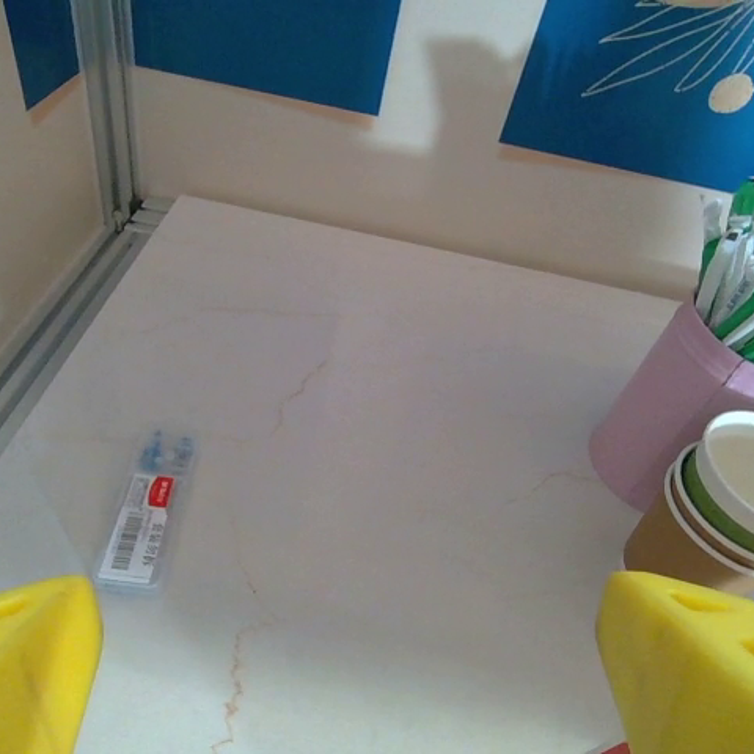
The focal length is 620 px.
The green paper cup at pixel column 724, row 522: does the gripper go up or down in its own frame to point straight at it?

down

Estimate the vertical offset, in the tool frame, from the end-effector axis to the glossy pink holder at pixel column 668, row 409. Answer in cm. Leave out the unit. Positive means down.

+13.3

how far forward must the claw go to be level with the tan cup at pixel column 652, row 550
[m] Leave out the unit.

0.237

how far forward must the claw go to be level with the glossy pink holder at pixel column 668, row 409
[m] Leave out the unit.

0.307

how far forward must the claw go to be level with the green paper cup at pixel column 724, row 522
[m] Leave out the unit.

0.201

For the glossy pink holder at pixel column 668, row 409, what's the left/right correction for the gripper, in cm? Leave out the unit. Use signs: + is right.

+22.5

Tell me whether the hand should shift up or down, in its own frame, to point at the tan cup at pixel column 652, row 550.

down

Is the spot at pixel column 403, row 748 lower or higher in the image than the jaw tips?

lower

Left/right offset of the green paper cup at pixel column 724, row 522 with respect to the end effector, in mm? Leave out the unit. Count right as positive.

+210

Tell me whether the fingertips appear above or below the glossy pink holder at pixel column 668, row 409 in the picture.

below

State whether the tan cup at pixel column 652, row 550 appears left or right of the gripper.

right

